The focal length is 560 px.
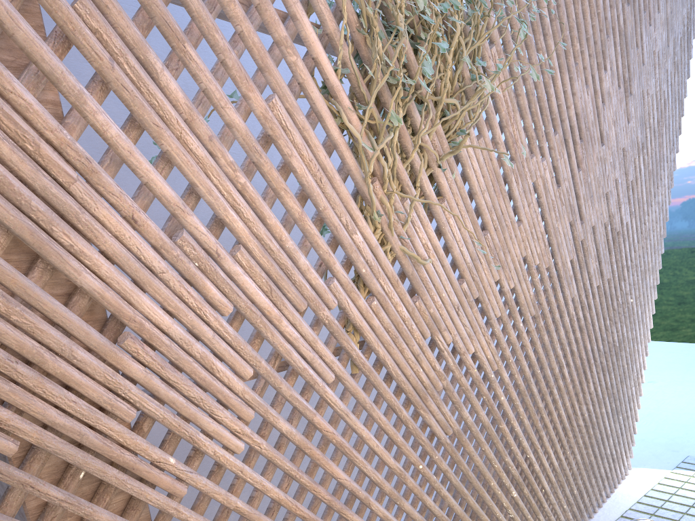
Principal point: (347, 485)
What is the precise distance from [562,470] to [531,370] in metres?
1.02

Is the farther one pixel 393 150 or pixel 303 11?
pixel 393 150

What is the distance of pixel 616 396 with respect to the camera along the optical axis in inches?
160

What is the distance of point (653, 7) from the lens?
300cm

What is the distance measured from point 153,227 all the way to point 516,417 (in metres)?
2.17

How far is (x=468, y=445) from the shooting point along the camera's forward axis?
2.29 meters

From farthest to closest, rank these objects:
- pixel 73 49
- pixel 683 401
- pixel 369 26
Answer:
pixel 683 401 > pixel 73 49 > pixel 369 26

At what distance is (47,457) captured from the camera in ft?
3.41

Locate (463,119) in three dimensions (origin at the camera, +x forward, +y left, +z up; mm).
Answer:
(1759, -365, 1153)

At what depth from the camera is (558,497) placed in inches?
137

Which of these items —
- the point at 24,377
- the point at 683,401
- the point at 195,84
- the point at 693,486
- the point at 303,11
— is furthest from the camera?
the point at 683,401

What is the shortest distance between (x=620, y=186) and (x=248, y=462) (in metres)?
2.98

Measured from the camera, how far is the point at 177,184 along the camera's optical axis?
2554 mm

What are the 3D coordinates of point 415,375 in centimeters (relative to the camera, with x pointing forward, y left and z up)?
(187, -23, 37)

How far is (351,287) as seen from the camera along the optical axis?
1520 millimetres

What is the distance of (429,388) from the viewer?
77.0 inches

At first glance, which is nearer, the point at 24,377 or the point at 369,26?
the point at 24,377

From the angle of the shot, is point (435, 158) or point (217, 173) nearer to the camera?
point (217, 173)

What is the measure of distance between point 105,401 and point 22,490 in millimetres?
218

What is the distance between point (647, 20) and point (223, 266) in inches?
128

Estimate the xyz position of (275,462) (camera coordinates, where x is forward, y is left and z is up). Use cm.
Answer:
(143, 19, 6)

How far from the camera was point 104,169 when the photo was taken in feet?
3.33

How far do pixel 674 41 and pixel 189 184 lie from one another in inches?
153
